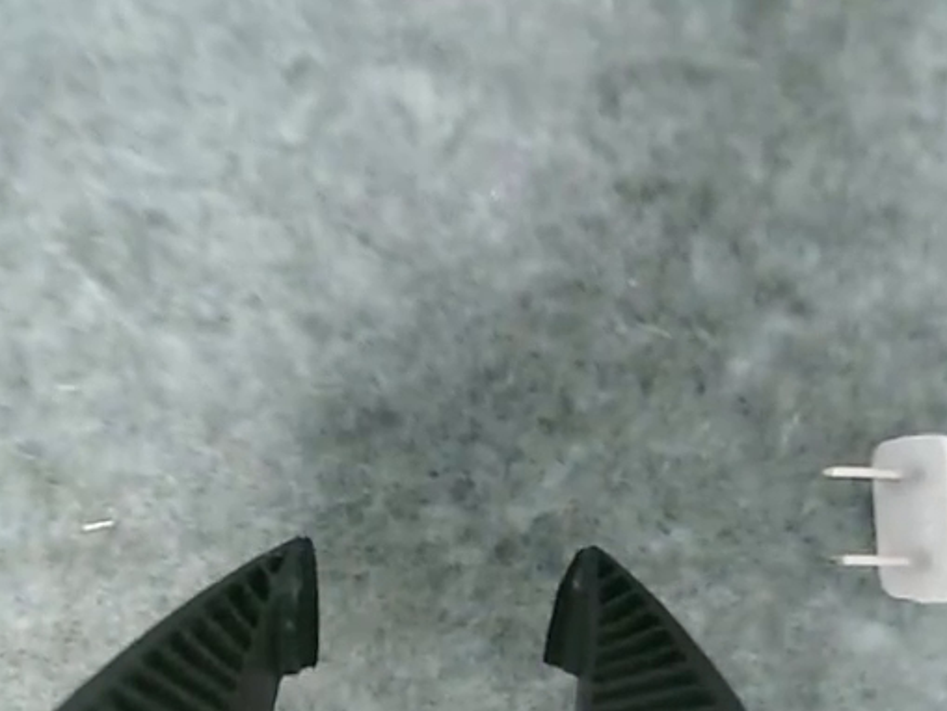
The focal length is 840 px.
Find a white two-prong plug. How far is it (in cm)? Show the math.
Location: (916, 518)
Edges: (894, 440), (894, 596)
Apparent size = 596 − 440 = 156 px
Physical size ≈ 2.4 cm
Distance = focal length × physical size / apparent size = 840 × 2.4 / 156 = 12.9 cm
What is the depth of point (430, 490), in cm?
13.6
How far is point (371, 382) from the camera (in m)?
0.135
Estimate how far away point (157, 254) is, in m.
0.132
